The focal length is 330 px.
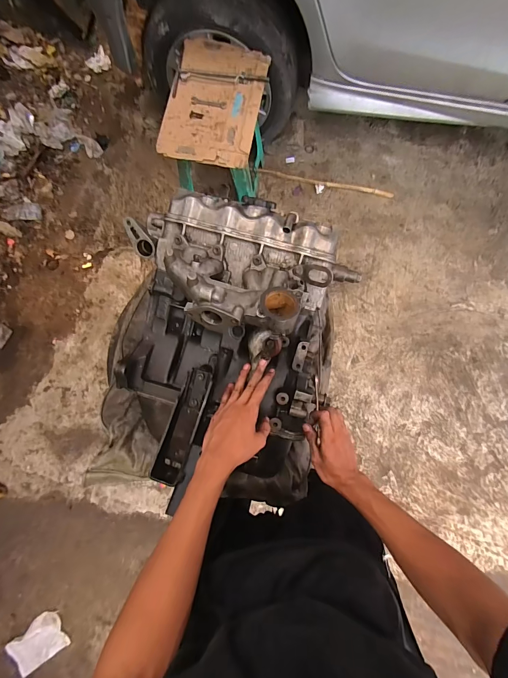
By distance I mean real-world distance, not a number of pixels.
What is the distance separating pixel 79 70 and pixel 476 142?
5.975 ft

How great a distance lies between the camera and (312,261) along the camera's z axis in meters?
0.571

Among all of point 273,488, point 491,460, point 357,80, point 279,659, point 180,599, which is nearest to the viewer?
point 279,659

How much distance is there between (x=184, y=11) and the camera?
1.013 m

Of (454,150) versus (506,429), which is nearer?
(506,429)

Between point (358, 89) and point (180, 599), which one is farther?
point (358, 89)

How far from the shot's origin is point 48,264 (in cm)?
136.0

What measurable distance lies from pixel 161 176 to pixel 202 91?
50.9 cm

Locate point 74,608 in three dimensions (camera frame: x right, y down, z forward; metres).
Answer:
(-0.631, 0.946, 1.147)

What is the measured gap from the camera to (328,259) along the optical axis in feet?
1.877

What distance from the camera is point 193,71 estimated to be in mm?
1041

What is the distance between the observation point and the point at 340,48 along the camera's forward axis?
102.7 centimetres

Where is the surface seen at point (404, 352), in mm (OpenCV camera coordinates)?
(613, 56, 1328)

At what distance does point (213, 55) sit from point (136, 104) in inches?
24.32

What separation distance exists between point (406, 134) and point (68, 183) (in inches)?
60.29

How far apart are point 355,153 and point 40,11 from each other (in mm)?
1542

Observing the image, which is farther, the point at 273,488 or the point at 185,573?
the point at 273,488

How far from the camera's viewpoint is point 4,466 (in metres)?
1.227

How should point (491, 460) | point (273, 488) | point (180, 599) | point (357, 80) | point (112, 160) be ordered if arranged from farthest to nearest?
point (112, 160), point (491, 460), point (357, 80), point (273, 488), point (180, 599)

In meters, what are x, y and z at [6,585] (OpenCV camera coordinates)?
(-0.869, 0.866, 1.148)

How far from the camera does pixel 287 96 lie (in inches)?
46.24

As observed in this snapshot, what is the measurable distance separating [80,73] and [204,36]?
31.25 inches

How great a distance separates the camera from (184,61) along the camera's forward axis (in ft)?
3.450
